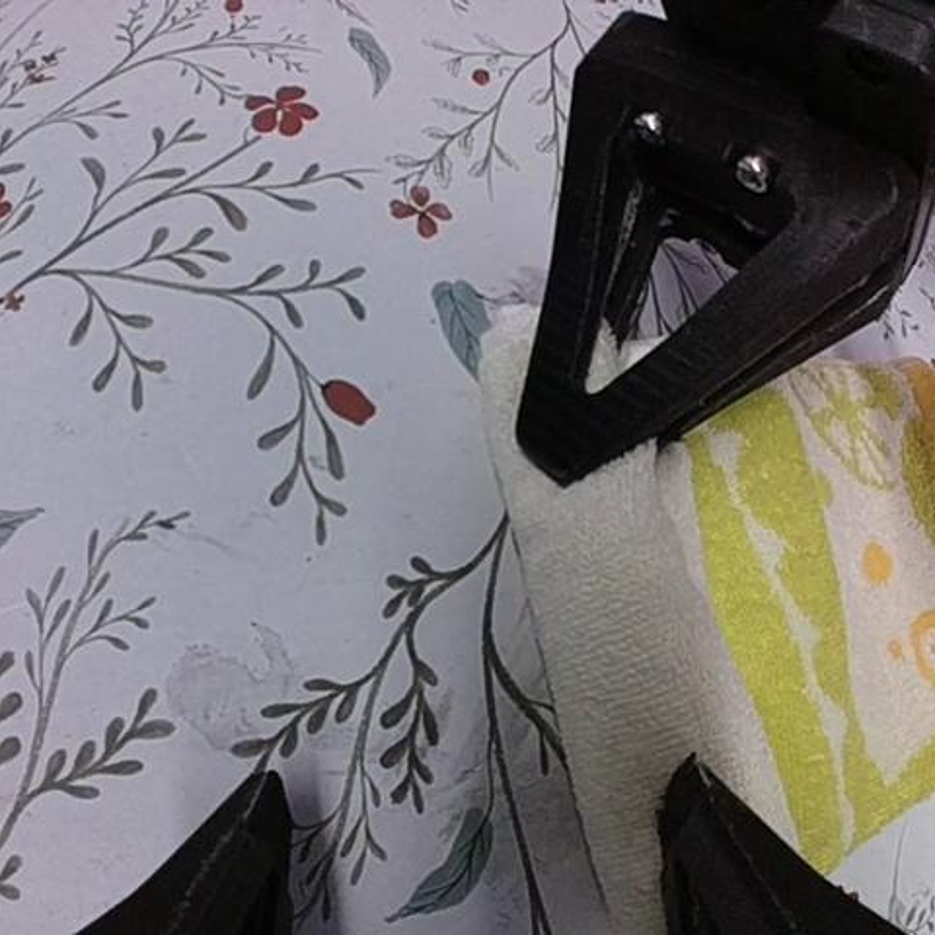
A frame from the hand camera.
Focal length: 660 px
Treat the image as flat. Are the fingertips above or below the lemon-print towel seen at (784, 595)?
below
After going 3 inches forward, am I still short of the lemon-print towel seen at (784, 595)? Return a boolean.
false
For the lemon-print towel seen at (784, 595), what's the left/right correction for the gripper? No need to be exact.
6 centimeters to the right
